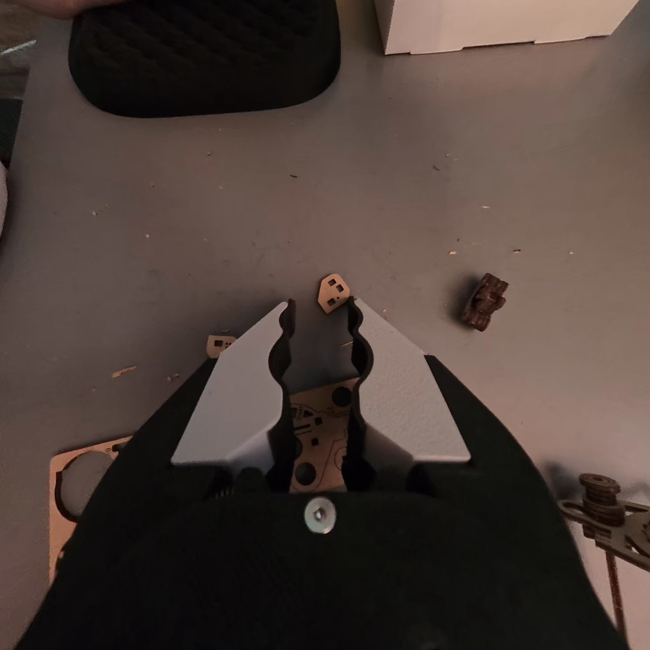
Which is closest to the camera between the small dark wooden sub-assembly seen at 483,301 and the white box seen at 492,24?

The small dark wooden sub-assembly.

Let me know the depth of the punched plywood sheet seen at 320,439.

137 mm.

Using depth, how far is the small dark wooden sub-assembly seen at 483,301 from pixel 633,449?

105 mm.

Estimate how far from the lens pixel 633,449 is.

138 mm.

Estimate how far from the lens pixel 92,208 is.

171 mm.

How far would I have to move to get from the punched plywood sheet seen at 320,439 to the white box seen at 492,24 in a straight line?

292 mm.

Give the depth of pixel 533,115 relative to the camera.

186 mm.

